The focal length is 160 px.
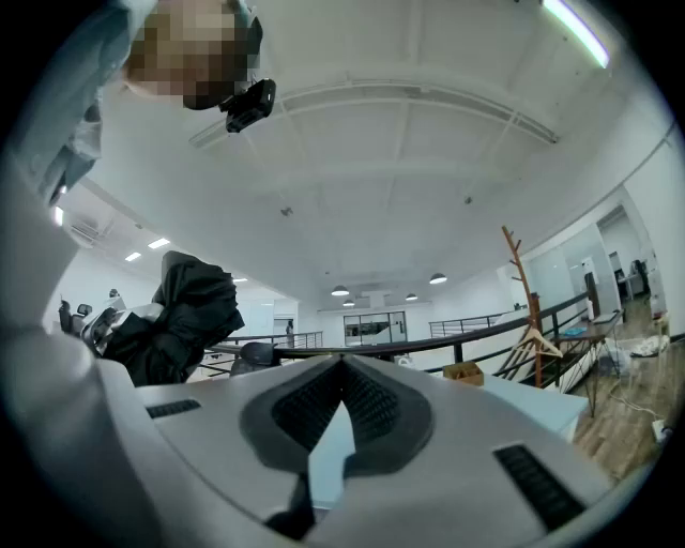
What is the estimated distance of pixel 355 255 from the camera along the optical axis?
518.5 cm

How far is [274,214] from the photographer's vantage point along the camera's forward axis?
324.3 centimetres

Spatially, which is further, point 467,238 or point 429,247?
point 429,247

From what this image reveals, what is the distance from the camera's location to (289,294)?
15.180 ft

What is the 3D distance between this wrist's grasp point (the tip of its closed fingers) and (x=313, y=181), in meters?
3.102

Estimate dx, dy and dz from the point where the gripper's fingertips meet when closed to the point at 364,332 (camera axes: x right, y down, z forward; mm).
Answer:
(854, 2593, 6949)

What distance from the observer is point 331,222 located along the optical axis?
3717mm

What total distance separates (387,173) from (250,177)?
7.843ft

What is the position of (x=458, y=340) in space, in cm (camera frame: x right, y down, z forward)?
(84.7, 50.2, 101.6)

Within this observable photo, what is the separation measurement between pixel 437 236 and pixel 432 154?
2637mm

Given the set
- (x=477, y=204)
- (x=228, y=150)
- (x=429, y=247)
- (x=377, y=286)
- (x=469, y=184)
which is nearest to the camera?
(x=228, y=150)

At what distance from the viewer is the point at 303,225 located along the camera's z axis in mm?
3704

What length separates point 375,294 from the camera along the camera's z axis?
6855mm

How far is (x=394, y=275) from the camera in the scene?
21.976 feet

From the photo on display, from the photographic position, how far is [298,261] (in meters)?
4.935

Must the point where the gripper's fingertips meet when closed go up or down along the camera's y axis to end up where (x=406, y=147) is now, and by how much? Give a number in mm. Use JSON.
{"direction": "up", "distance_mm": 2023}

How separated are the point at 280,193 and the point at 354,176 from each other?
1.420 m

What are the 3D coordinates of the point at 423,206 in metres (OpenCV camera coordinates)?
(1.742, -1.534, 3.265)

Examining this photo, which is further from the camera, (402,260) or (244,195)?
(402,260)

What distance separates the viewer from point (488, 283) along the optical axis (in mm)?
3841

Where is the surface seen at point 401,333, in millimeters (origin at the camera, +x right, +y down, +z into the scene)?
(2565, 2712, 6913)

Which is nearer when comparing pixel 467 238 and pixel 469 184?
pixel 469 184

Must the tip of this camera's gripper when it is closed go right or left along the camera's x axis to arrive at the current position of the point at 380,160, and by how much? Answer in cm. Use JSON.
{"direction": "right", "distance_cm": 57.2}

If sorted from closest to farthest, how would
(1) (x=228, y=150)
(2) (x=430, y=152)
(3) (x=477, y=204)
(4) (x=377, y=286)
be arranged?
1. (1) (x=228, y=150)
2. (2) (x=430, y=152)
3. (3) (x=477, y=204)
4. (4) (x=377, y=286)

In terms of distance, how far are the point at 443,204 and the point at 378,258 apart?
2.706m

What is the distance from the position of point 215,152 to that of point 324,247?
3421mm

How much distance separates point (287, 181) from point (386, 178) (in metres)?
1.784
